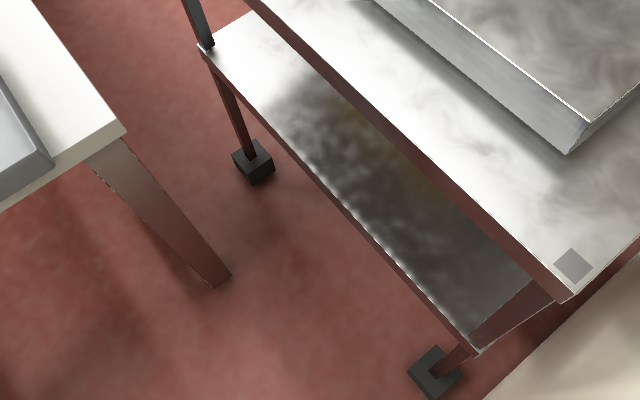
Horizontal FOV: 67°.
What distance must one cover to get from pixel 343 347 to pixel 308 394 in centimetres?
16.1

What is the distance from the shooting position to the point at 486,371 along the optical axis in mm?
1341

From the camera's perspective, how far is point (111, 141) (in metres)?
0.773

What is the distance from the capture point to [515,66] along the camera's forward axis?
0.475 meters

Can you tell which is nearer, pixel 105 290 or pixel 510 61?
pixel 510 61

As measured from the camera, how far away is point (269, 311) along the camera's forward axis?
4.780ft

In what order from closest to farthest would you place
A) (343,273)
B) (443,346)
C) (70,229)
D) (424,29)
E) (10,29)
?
(424,29) → (10,29) → (443,346) → (343,273) → (70,229)

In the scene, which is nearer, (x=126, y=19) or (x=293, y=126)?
(x=293, y=126)

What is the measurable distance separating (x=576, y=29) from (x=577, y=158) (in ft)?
0.427

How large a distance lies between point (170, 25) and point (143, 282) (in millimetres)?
1090

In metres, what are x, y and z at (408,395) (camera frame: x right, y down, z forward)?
(0.243, 0.537, 1.329)

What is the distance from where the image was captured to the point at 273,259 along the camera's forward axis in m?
1.527

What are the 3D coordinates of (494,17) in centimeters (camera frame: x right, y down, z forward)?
(18.1, -19.0, 50.3)

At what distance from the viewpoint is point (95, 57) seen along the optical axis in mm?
1952

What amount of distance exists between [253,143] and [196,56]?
0.554 metres

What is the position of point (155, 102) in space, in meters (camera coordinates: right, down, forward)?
(-0.622, -0.369, 1.831)

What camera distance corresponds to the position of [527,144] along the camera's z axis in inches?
20.28

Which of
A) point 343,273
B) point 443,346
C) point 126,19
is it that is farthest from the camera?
point 126,19

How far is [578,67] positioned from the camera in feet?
1.535

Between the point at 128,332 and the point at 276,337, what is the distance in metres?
0.452

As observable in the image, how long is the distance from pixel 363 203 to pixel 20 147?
1.894 ft

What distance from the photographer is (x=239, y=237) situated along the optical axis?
1568 mm

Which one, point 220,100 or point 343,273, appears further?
point 220,100
